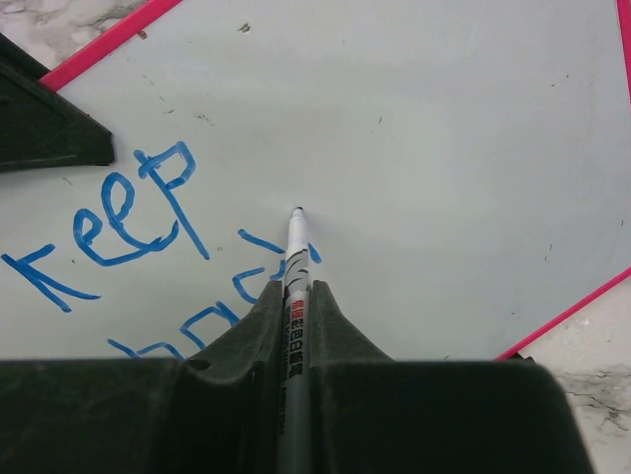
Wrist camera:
From the viewpoint of this shot, is point (403, 442) under 7.3 centimeters away?
Answer: Yes
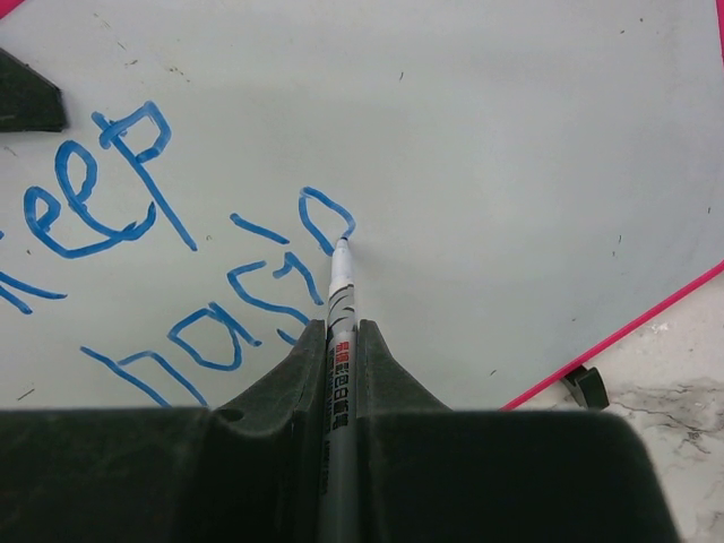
From the viewpoint of this shot, is point (7, 301) under 40 centimeters away?
Answer: Yes
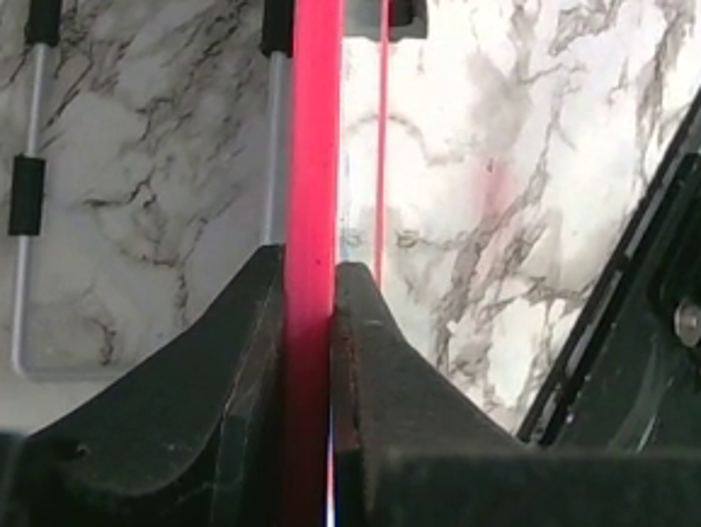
From the viewpoint of this shot, is point (76, 137) under 20 centimeters away?
Answer: No
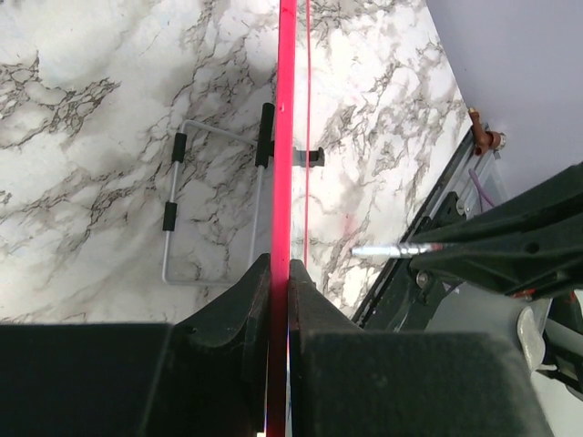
From the viewpoint of this shot, is point (440, 52) under 86 centimeters away?
Answer: Yes
